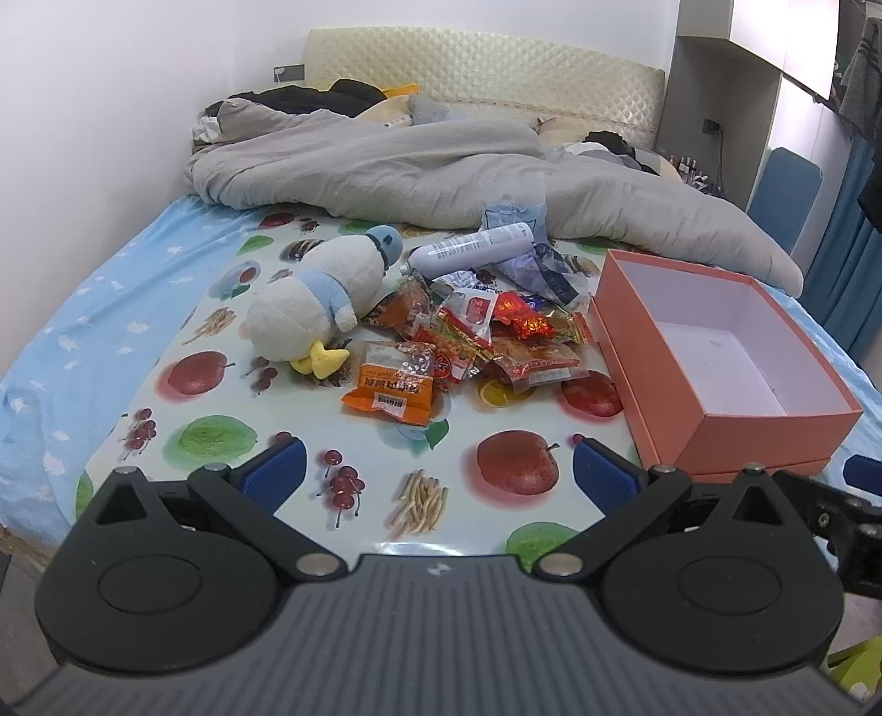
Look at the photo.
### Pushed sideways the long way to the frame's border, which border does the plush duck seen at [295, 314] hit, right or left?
right

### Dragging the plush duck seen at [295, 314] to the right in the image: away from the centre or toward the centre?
toward the centre

